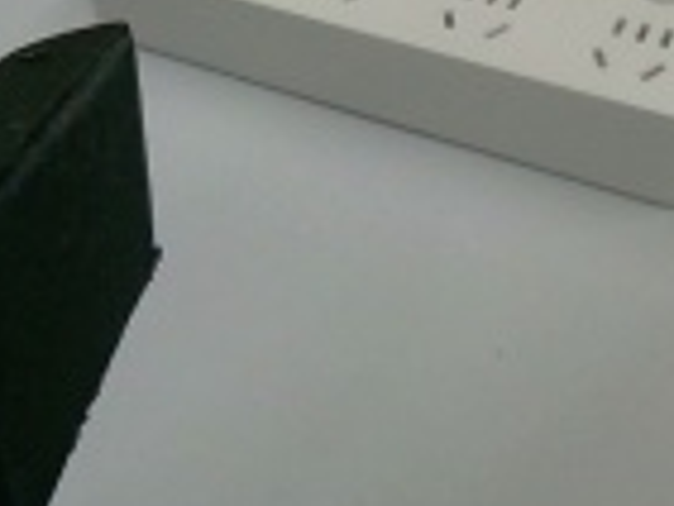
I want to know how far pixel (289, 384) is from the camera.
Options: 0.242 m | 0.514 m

0.242 m

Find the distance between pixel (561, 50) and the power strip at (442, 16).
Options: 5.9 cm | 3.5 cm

3.5 cm

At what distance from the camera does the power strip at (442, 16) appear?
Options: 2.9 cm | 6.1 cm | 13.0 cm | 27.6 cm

27.6 cm

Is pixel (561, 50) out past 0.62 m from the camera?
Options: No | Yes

No

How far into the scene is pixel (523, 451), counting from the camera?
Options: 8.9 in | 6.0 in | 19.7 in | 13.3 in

8.9 in

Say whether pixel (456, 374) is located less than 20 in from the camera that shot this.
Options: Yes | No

Yes

